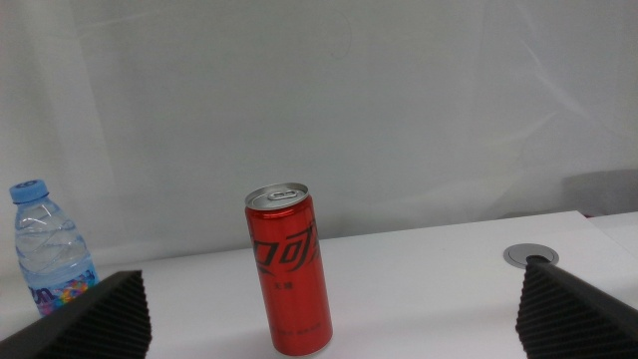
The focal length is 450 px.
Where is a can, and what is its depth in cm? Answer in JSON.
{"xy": [289, 269], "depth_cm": 36.0}
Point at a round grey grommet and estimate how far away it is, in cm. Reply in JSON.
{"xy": [526, 255], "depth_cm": 50.0}
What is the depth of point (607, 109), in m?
0.603
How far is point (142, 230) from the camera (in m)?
0.618
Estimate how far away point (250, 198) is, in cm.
36.7
